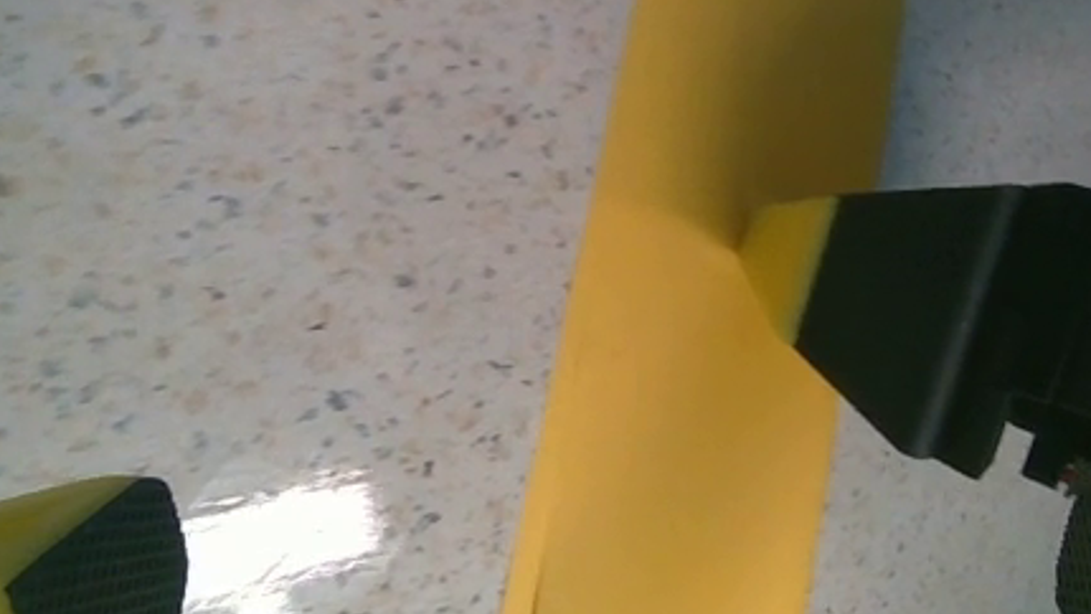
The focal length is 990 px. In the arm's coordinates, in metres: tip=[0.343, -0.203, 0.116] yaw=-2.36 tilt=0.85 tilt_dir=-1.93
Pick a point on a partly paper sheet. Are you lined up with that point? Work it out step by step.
Partly paper sheet: at (676, 485)
Going straight down, the gripper lands at: (173, 301)
Gap right in the image ≈ 0.128 m
Gap up in the image ≈ -0.077 m
Image right, in the arm's axes = (cos(yaw), sin(yaw)) = (cos(-2.36), sin(-2.36)) = (-0.710, -0.704)
Image up, in the arm's axes = (-sin(yaw), cos(yaw)) = (0.704, -0.710)
Move = gap right * image right + gap up * image up = 0.128 * (-0.710, -0.704) + (-0.077) * (0.704, -0.710) = (-0.145, -0.035) m
Goal = tip + move = (0.343, -0.203) + (-0.145, -0.035) = (0.198, -0.238) m
Length of the move = sqrt((-0.145)^2 + (-0.035)^2) = 0.149 m
Lined up (within 0.02 m)? 0.149 >= 0.02, so no
